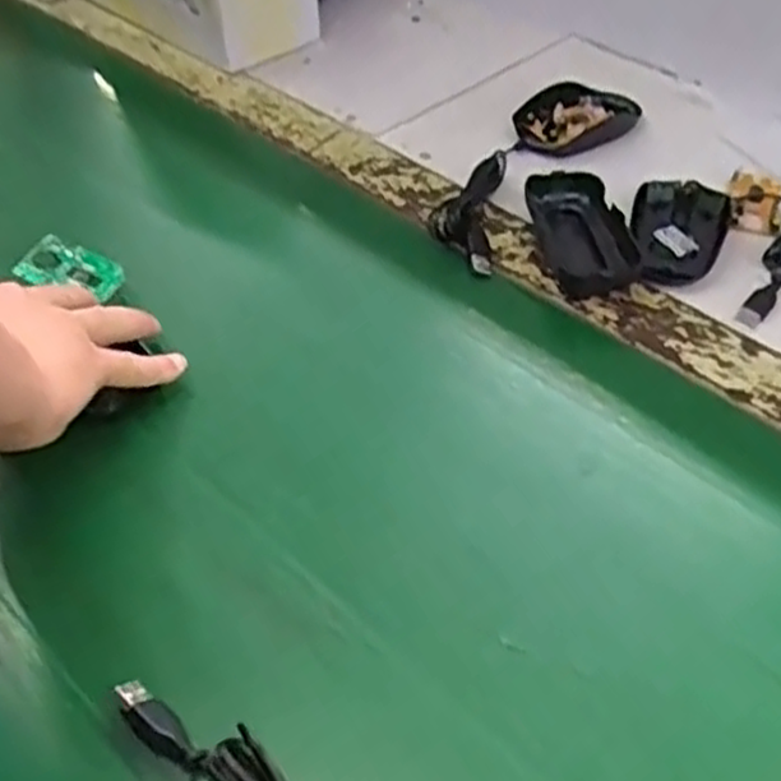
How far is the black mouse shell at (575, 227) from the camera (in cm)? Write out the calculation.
Opposite edges: (553, 171), (606, 294)
True size ≈ 8.5 cm
Size in the image = √((606 − 553)² + (294 − 171)²) = 134 px
Focal length ≈ 920 px
Depth = focal length × true size ÷ size in the image = 920 × 8.5 ÷ 134 = 58.4 cm
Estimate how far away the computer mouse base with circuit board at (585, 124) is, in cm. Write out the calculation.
Opposite edges: (517, 145), (635, 101)
True size ≈ 9.5 cm
Size in the image = √((635 − 517)² + (145 − 101)²) = 126 px
Depth = focal length × true size ÷ size in the image = 920 × 9.5 ÷ 126 = 69.4 cm
